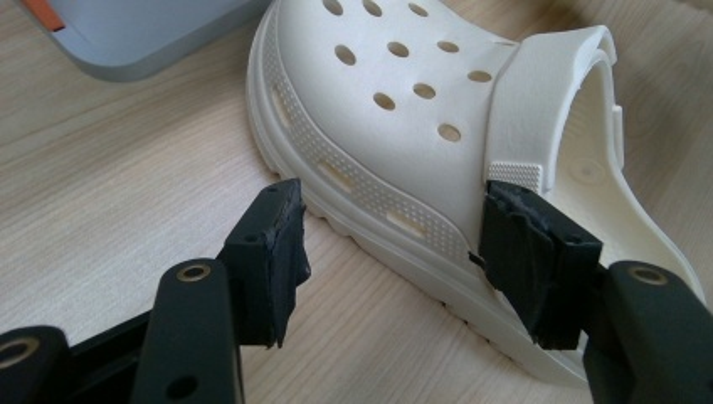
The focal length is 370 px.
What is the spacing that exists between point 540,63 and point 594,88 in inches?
1.61

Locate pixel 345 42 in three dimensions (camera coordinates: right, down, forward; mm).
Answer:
(-4, -63, 144)

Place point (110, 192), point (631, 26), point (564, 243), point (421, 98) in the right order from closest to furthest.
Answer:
point (564, 243)
point (421, 98)
point (110, 192)
point (631, 26)

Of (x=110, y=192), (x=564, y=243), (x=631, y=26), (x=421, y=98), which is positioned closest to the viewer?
(x=564, y=243)

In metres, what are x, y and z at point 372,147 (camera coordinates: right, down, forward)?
(0.007, -0.021, 0.140)

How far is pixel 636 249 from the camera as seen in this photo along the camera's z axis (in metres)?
0.17

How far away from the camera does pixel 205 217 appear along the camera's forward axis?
169mm

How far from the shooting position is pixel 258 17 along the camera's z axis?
211 millimetres

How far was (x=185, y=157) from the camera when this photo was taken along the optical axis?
0.17 m

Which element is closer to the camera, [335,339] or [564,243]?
[564,243]

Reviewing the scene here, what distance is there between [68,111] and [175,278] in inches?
5.86

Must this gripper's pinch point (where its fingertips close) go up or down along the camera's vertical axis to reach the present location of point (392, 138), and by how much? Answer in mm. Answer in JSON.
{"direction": "up", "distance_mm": 30}

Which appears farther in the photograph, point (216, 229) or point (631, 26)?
point (631, 26)

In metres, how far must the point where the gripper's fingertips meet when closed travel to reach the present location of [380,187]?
0.04

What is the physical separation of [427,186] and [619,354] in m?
0.08

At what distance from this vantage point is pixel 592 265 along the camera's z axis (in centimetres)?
7.0

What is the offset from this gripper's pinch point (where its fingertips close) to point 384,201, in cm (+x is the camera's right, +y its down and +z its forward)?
(0.1, -0.7, 3.7)

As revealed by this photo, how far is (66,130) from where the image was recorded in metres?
0.16

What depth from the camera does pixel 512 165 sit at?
118 millimetres

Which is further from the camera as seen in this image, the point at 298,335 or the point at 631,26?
the point at 631,26

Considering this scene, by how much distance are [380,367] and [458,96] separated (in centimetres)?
12.5

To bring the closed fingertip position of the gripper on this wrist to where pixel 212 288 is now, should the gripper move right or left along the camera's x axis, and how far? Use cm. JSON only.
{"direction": "left", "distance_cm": 3.7}

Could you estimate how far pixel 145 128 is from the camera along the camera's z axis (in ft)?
0.57

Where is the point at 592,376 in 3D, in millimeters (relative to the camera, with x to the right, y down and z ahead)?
(45, 33, 69)

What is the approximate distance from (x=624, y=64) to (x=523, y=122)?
0.26 metres

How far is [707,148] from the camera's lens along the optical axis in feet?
0.97

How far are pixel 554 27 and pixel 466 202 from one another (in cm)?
23.6
